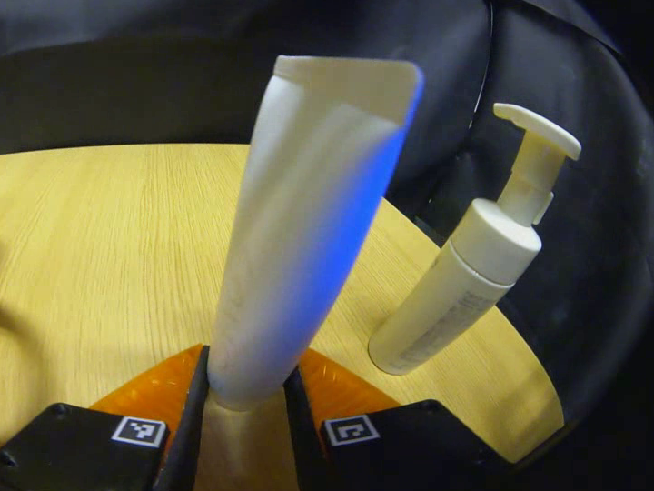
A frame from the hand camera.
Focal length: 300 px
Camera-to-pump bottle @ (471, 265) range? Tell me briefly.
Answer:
Maybe 110 mm.
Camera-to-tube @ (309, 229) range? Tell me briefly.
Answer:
Maybe 65 mm.
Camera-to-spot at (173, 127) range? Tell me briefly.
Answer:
Maybe 331 mm.
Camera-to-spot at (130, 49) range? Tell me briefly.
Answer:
Maybe 212 mm.
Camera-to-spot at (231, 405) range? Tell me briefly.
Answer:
Maybe 114 mm.
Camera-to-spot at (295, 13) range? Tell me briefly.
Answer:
Maybe 274 mm.
